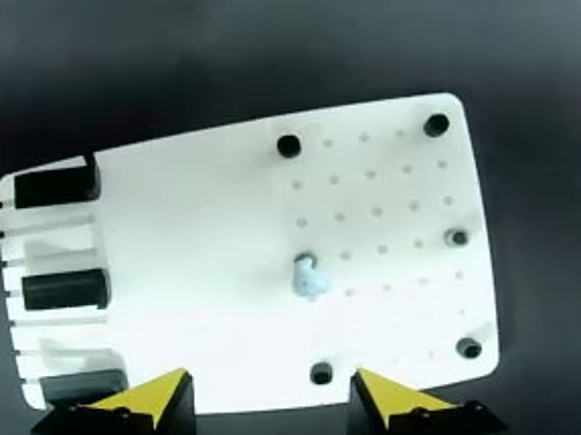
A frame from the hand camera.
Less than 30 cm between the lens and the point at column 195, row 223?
Yes.

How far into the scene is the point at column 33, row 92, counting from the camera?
Estimated at 25.6 cm.

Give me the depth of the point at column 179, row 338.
Looks like 22.6 cm.

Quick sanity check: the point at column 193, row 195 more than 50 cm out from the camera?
No.

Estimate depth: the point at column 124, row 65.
Its depth is about 24.9 cm.

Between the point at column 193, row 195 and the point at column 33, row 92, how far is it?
They're about 15.2 cm apart.

